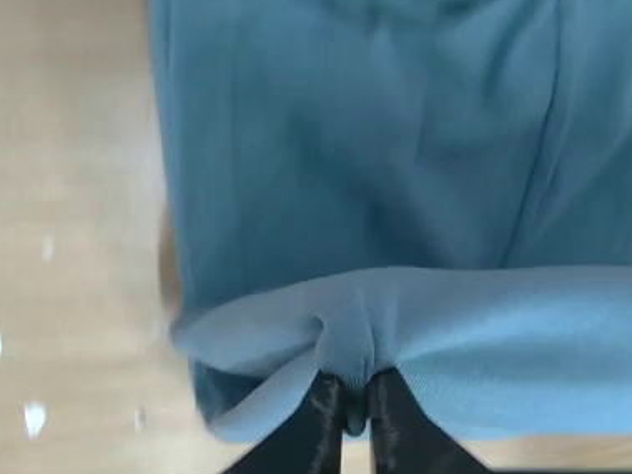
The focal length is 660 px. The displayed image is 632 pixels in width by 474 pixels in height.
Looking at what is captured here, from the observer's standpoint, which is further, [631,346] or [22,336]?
[22,336]

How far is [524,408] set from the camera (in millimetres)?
178

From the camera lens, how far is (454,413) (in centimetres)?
16.8

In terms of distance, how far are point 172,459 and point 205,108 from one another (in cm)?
19.0

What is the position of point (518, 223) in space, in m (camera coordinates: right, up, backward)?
(0.102, 0.007, -0.324)

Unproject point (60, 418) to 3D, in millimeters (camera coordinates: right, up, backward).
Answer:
(-120, -86, -314)

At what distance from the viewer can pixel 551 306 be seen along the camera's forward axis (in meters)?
0.165

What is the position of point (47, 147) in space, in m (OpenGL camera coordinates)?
(-0.100, 0.033, -0.257)

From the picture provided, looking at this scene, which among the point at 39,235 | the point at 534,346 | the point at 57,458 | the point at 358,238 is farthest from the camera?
the point at 57,458

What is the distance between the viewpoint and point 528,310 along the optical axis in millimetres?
161

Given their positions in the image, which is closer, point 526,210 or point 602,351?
point 602,351

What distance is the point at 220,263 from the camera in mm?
288

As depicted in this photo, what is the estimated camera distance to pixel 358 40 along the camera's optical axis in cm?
26.4

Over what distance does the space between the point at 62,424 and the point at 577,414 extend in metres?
0.240

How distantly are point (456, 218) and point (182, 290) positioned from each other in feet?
0.432

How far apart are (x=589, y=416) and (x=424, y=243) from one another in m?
0.133

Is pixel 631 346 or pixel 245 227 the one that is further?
pixel 245 227

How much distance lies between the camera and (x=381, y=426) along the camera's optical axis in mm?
96

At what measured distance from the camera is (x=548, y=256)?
33.6 centimetres

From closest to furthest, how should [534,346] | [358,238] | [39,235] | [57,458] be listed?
[534,346]
[39,235]
[358,238]
[57,458]

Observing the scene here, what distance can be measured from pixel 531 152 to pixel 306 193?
11.2cm

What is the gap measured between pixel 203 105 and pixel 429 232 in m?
0.118

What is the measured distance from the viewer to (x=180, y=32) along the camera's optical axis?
0.247m
